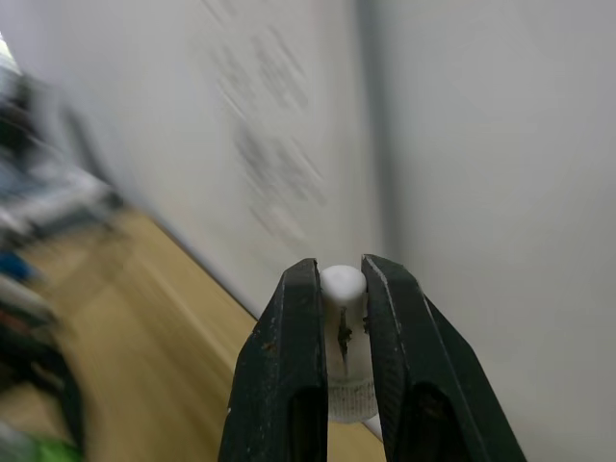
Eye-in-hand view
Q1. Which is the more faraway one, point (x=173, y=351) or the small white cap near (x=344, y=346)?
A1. Point (x=173, y=351)

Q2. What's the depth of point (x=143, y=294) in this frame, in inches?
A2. 19.0 inches

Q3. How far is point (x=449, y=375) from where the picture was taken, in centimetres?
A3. 6.2 centimetres

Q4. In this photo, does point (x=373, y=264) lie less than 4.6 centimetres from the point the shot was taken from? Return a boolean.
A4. False

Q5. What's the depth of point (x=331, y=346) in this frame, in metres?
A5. 0.093 metres

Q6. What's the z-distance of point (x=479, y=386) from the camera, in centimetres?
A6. 6.2 centimetres

